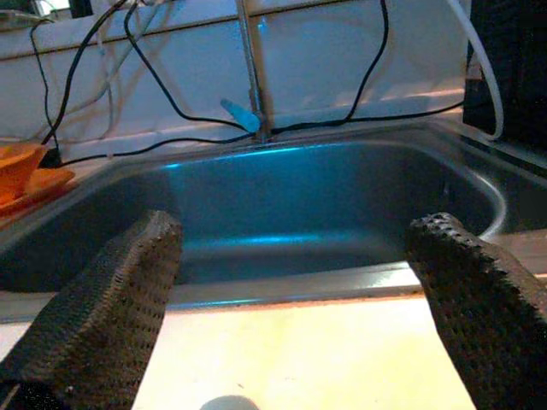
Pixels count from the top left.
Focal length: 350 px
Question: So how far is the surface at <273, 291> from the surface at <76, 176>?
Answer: 19.4 inches

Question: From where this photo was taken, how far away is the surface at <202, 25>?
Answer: 21.7 inches

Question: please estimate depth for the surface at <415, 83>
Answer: 22.8 inches

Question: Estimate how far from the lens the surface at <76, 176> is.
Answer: 22.0 inches

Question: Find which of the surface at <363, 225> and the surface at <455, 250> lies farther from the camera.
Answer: the surface at <363, 225>

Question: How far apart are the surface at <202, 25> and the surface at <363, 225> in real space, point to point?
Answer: 16.3 inches

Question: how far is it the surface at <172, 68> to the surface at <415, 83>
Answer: 16.3 inches

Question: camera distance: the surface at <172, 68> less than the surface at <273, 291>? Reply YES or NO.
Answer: NO

